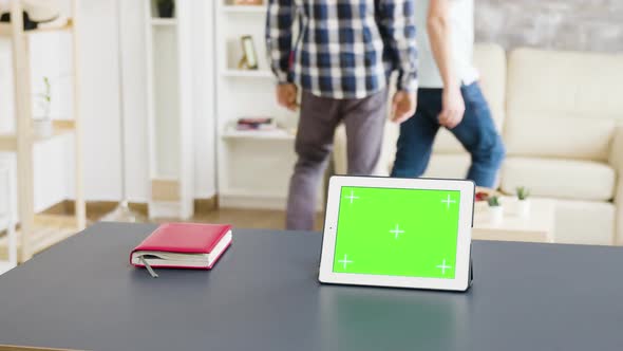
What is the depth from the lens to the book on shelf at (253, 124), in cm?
480.1
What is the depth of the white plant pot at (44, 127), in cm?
379.9
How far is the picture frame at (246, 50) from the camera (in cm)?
482.8
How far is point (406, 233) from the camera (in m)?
1.547
